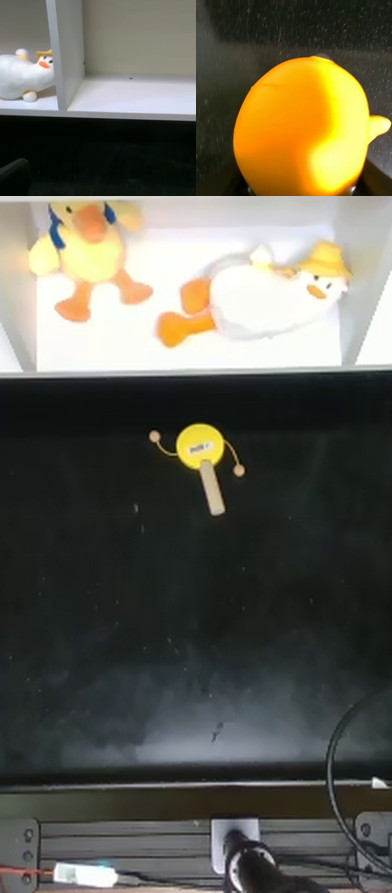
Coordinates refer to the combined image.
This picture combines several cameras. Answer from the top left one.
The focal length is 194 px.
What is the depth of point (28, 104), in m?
0.327
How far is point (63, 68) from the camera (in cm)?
29.7
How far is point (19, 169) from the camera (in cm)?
8.5
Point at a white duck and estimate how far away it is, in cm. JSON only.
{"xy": [17, 76], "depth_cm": 32.1}
